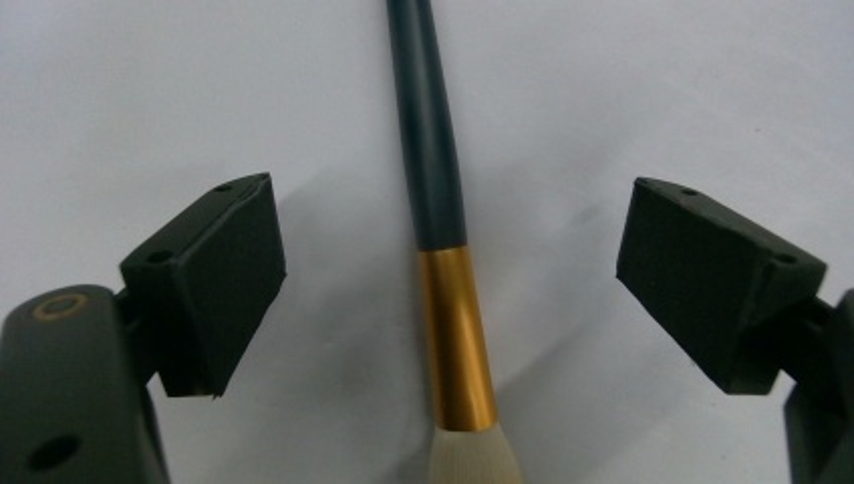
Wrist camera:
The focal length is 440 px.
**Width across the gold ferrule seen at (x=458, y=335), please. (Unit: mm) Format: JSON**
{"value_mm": 14}

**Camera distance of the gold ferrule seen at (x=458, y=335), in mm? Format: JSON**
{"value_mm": 103}

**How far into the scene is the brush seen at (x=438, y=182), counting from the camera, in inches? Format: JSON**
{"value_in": 4.2}

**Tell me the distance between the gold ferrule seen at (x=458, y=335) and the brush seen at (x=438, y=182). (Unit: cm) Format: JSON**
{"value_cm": 3.7}

